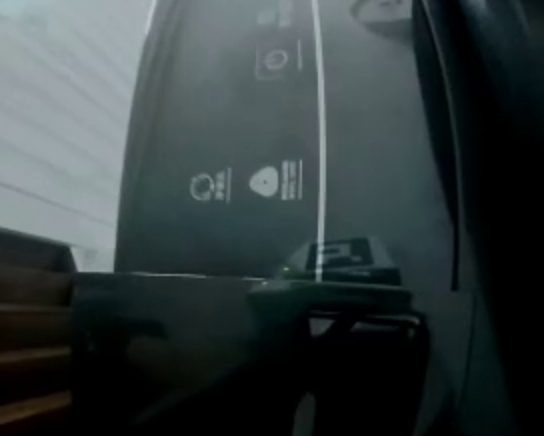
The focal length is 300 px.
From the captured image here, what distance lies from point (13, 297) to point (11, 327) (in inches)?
8.26

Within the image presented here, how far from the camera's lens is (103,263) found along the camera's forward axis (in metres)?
1.89

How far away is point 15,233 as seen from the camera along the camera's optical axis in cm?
132.6

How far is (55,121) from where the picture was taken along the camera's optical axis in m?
1.89

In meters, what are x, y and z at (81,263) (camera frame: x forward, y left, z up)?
(1.806, 1.313, -0.266)

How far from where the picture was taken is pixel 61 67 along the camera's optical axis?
192.9 cm

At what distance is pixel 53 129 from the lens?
6.115 feet

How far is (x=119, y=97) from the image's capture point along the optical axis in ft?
8.62

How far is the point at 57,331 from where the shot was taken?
1.37 m

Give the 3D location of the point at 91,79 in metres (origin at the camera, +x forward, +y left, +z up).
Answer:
(2.253, 1.451, 1.257)

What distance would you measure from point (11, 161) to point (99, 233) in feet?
2.56

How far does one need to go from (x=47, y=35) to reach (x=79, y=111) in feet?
2.10

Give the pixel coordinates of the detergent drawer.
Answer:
(243, 299)

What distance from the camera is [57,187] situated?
169.5 cm

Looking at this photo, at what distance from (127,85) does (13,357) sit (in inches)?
104.52
